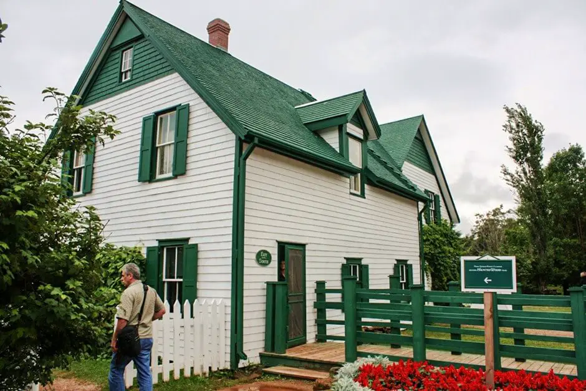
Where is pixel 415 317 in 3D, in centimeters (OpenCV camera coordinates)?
(214, 214, 788)

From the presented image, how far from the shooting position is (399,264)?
15930mm

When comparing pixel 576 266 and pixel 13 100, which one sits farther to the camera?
pixel 576 266

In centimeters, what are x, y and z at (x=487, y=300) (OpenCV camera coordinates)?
(275, 149, 638)

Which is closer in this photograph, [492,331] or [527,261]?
[492,331]

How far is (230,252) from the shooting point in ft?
29.7

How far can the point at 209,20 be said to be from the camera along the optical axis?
1570 cm

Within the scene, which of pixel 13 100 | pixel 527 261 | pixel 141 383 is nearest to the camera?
pixel 13 100

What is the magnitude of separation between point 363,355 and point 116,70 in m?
10.1

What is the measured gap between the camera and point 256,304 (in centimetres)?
923

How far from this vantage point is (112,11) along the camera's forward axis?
12.5m

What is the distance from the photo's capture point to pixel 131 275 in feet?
19.6

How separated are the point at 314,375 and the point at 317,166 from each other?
17.4 ft

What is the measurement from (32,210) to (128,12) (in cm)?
985

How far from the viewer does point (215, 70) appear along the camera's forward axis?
1216 cm

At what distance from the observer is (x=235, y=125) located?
30.2ft

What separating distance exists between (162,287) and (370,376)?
5681mm

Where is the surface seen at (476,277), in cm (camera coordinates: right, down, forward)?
(266, 119, 653)

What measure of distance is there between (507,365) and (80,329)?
723 cm

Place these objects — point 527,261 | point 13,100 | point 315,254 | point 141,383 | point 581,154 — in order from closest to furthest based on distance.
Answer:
point 13,100
point 141,383
point 315,254
point 527,261
point 581,154

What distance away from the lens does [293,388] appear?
7645mm

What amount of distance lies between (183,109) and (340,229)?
5246 mm

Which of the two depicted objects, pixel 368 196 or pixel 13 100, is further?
pixel 368 196
